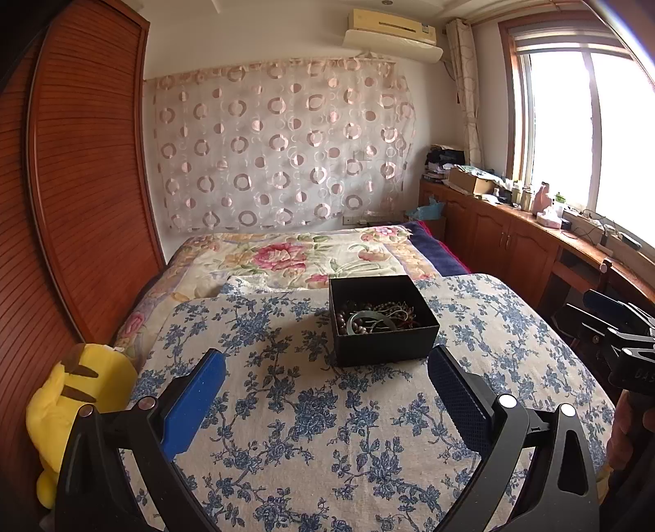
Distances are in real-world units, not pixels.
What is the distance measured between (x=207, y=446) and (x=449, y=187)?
217.7cm

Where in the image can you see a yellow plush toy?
(70, 405)

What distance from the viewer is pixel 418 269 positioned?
1116mm

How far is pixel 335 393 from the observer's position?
0.889ft

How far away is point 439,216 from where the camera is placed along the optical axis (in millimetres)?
1864

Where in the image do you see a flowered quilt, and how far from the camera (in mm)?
(295,258), 1222 mm

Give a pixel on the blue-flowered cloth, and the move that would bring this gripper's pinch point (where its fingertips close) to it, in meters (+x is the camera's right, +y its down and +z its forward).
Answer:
[311,413], offset (-0.017, 0.113, 0.116)

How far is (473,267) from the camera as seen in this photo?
163.4cm

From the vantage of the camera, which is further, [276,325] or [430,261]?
[430,261]

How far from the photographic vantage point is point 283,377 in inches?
11.47

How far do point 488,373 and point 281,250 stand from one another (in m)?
1.160

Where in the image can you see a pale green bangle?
(371, 321)

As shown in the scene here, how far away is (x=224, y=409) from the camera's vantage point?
0.800 ft

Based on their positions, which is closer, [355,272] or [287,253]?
[355,272]

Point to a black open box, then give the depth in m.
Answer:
(385,344), 0.287 m

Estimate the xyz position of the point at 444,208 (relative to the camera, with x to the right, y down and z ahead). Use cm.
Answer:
(97.9, -58.5, 187.5)

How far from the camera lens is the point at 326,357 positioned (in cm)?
32.2

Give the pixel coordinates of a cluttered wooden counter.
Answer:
[532,229]

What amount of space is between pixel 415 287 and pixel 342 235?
1.129 m

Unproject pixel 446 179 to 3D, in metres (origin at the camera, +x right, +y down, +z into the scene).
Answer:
(1.013, -0.844, 1.856)

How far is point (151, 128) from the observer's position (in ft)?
4.812

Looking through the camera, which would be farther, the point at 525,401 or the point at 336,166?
the point at 336,166

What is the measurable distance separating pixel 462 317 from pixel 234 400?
366mm
